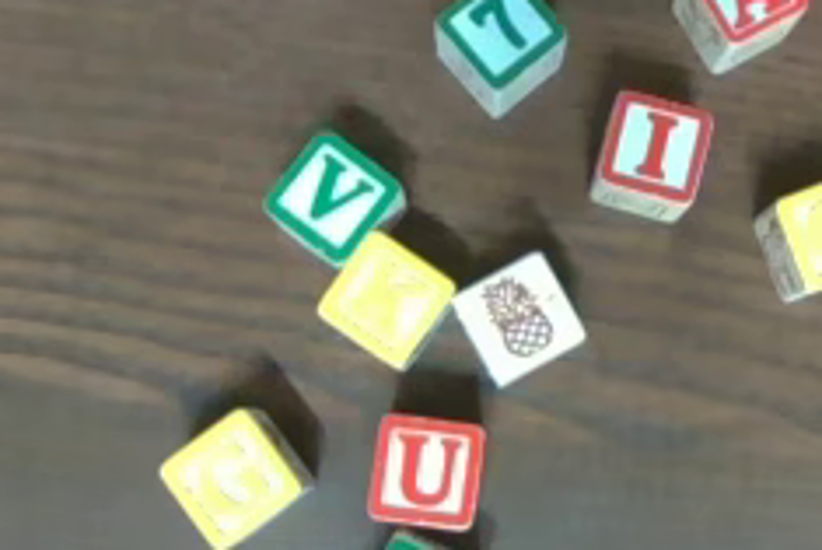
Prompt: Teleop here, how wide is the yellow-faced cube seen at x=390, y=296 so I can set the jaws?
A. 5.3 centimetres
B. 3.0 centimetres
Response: B. 3.0 centimetres

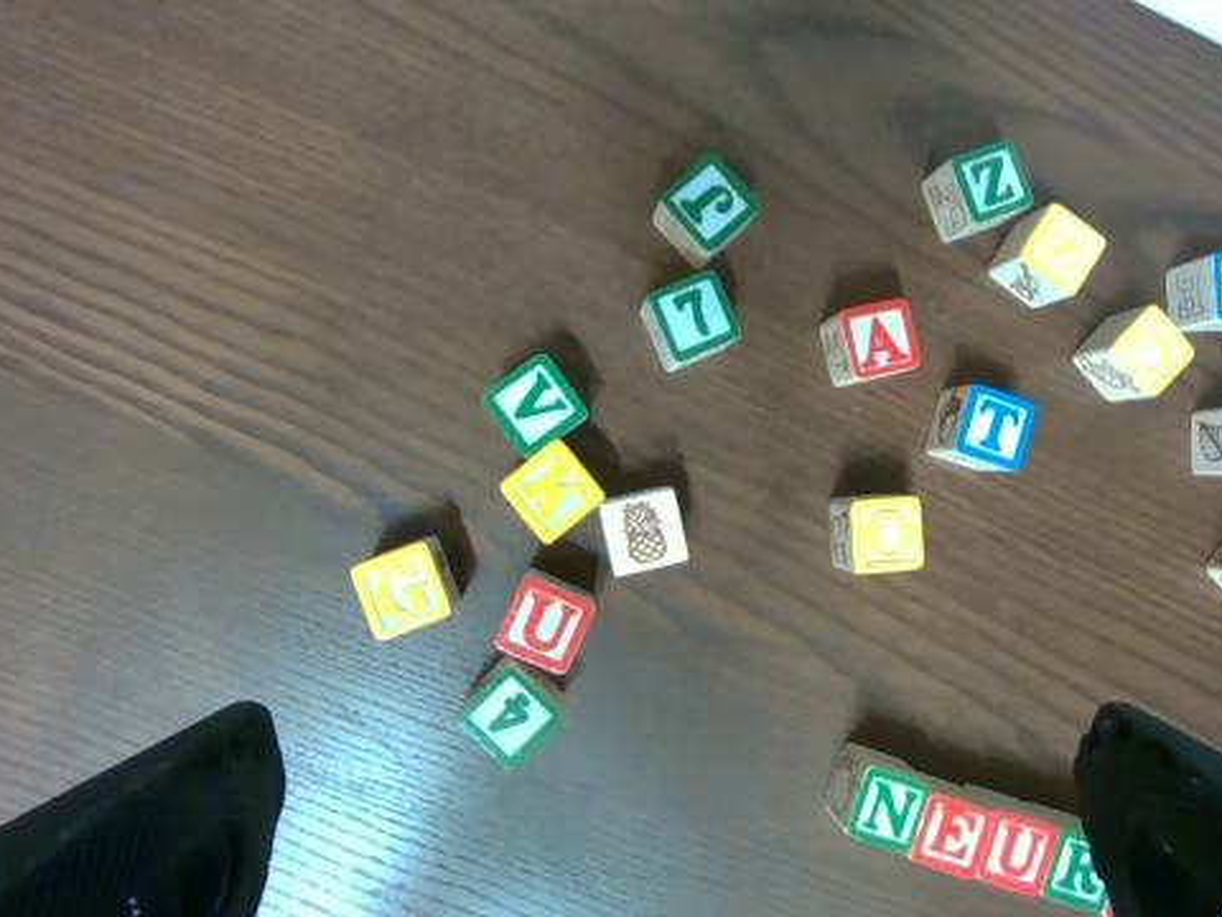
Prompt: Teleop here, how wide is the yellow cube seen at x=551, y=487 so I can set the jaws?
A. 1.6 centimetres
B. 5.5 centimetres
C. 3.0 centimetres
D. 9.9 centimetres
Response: C. 3.0 centimetres

